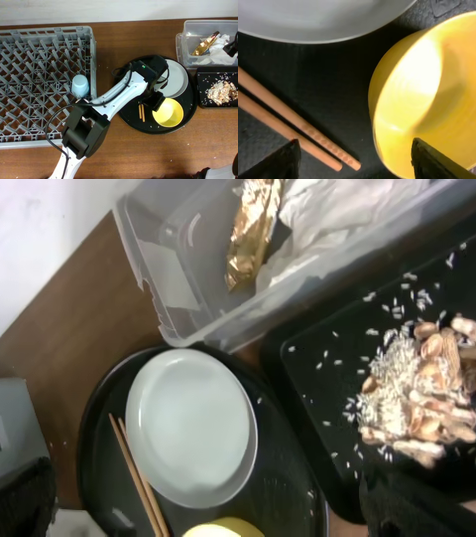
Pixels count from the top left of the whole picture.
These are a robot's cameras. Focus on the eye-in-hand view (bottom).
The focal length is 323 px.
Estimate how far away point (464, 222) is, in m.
0.262
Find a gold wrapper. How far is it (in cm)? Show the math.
Location: (250, 224)
Opposite edges: (232, 231), (270, 239)
Apparent span = sqrt((270 - 232)**2 + (239 - 231)**2) = 39 px
True span ~ 4.0 cm
Depth = focal length * true span / apparent span = 323 * 4.0 / 39 = 33.1 cm
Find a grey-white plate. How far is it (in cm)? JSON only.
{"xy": [190, 422], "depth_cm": 39.9}
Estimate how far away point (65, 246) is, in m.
0.502
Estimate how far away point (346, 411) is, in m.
0.308
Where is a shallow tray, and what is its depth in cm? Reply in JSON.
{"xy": [328, 358], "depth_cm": 31.7}
